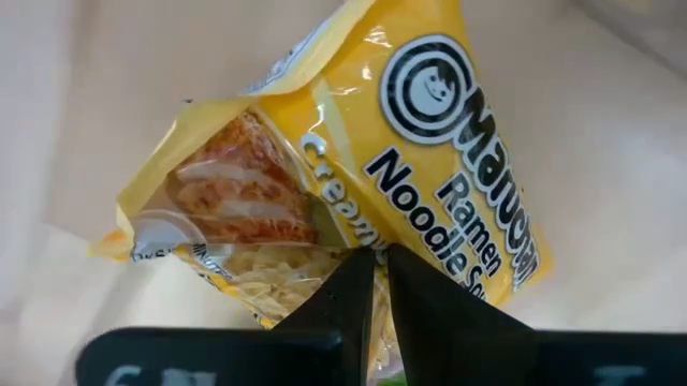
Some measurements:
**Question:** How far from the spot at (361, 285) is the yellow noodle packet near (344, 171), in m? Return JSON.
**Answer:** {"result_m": 0.031}

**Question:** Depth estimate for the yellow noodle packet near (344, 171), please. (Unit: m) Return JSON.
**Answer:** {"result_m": 0.092}

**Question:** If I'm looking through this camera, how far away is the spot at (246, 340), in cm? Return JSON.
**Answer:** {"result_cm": 3.5}

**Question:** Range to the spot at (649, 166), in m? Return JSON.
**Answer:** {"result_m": 0.130}

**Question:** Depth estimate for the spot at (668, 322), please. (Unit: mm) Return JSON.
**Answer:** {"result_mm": 174}

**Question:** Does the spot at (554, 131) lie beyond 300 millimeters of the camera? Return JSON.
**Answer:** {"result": false}

